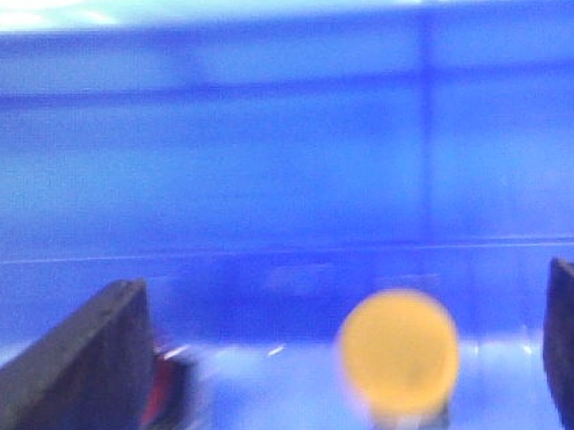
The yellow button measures 1.4 inches across.
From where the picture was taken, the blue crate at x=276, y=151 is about 9.5 inches away.
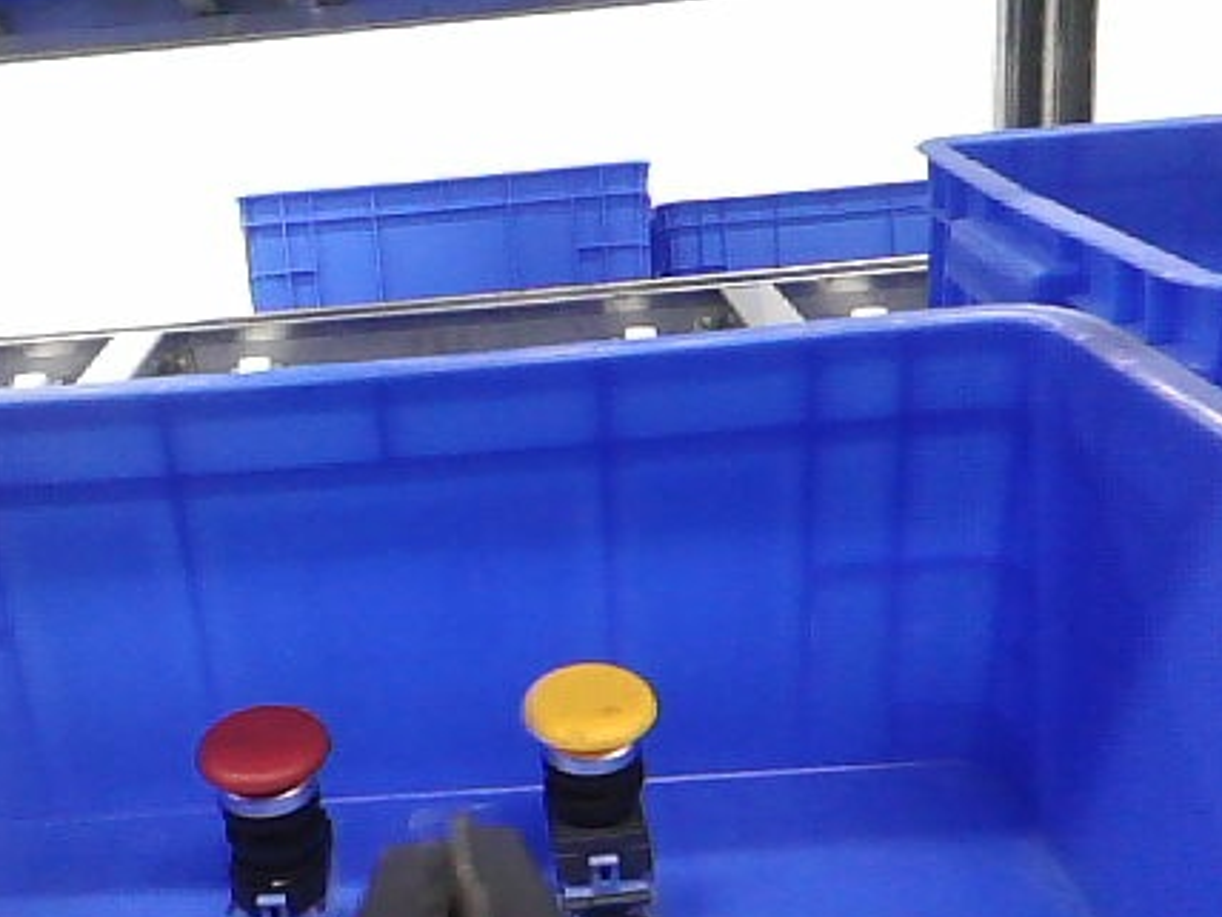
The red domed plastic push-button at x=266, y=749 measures 1.5 inches across.
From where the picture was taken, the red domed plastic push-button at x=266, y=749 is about 16.0 inches away.
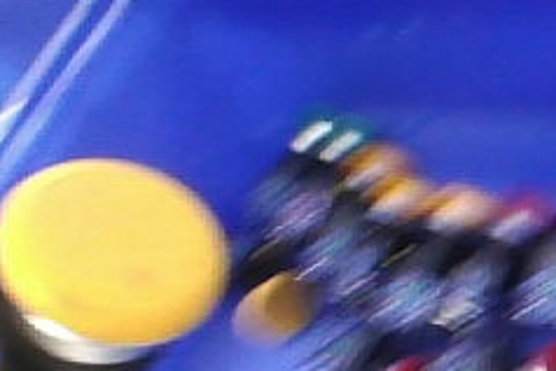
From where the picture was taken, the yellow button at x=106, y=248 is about 7.6 inches away.
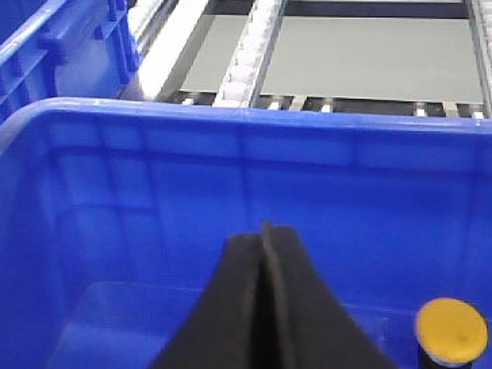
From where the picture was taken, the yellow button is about 14.4 inches away.
